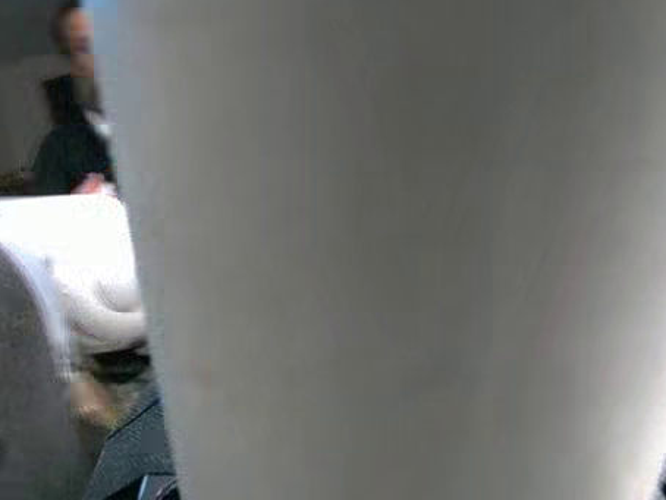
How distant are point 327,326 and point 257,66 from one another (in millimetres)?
20

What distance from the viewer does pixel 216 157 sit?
1.76 inches

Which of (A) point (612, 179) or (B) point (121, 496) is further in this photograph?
(B) point (121, 496)

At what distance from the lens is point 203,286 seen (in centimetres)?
5.0

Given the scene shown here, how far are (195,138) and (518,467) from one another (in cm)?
3.9

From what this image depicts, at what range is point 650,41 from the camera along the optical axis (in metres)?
0.039

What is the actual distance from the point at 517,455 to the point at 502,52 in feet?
0.109

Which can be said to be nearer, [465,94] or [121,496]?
[465,94]

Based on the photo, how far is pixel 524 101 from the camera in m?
0.039

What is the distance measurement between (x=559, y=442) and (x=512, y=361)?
10 millimetres

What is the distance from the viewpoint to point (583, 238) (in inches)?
1.71

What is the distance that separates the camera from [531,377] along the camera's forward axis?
0.157 ft

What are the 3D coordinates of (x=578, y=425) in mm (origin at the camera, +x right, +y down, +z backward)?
(21, 15, -51)

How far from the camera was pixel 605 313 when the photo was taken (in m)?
0.047

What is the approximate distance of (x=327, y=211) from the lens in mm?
43

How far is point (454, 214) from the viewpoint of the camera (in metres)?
0.042

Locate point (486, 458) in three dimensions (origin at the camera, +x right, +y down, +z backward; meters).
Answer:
(0.013, 0.018, -0.051)

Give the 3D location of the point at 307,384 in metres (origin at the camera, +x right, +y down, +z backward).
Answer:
(-0.002, 0.011, -0.049)

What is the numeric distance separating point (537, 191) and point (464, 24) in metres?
0.012

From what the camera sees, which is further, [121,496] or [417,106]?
[121,496]

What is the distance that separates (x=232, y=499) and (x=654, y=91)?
0.051m
